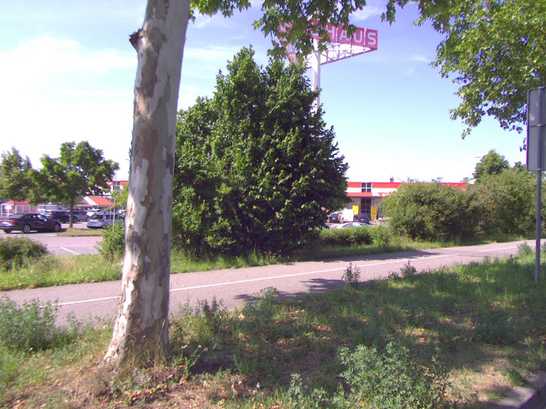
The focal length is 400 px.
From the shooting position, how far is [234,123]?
1373 cm

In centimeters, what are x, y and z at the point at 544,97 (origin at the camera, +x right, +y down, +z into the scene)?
(567, -215, 858)

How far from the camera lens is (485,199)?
77.6 ft

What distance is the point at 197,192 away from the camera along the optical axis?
12349mm

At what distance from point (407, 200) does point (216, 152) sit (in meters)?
11.0

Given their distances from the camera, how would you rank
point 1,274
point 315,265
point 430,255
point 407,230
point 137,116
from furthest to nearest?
point 407,230 > point 430,255 > point 315,265 > point 1,274 > point 137,116

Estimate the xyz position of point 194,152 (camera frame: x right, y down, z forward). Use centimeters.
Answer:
(-232, -148, 1186)

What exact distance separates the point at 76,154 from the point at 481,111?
27.7 meters

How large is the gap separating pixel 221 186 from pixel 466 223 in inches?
703

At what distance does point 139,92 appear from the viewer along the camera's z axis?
3.11 metres

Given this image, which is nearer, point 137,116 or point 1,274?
point 137,116

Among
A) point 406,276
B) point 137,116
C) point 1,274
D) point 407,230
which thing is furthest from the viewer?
point 407,230

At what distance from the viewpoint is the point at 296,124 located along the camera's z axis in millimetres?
14867

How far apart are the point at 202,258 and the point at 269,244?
2.51 m

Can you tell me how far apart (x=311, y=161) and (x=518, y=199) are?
23.5 metres

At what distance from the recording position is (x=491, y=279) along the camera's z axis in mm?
8858

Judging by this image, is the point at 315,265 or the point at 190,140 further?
the point at 190,140

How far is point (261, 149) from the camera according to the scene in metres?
12.5

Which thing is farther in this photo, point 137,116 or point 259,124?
point 259,124

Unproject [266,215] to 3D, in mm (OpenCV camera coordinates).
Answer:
(-206, 358, 13067)

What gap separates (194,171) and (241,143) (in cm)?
196

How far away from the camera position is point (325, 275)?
9.51m

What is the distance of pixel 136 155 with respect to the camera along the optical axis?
320 centimetres
